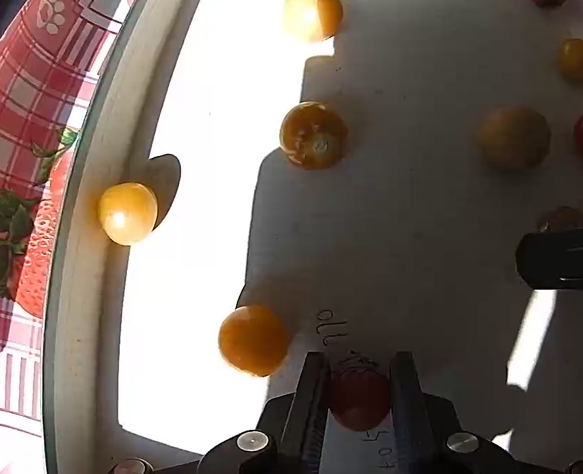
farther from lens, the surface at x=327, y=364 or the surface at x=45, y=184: the surface at x=45, y=184
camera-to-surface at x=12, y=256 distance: 135 mm
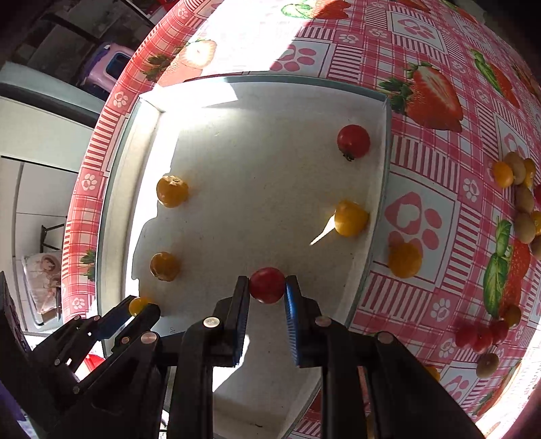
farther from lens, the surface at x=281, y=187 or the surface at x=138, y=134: the surface at x=138, y=134
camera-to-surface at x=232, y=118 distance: 147 mm
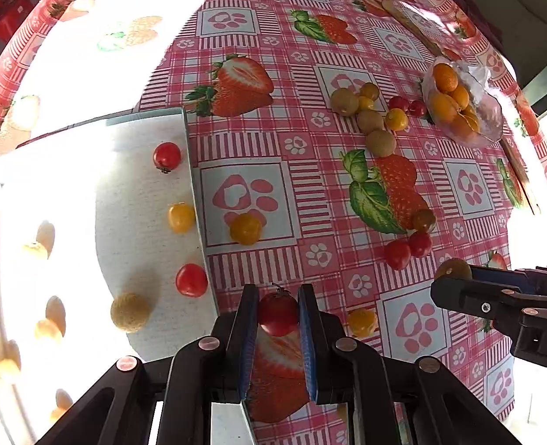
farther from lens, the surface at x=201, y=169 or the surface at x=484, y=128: the surface at x=484, y=128
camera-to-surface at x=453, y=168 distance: 252 mm
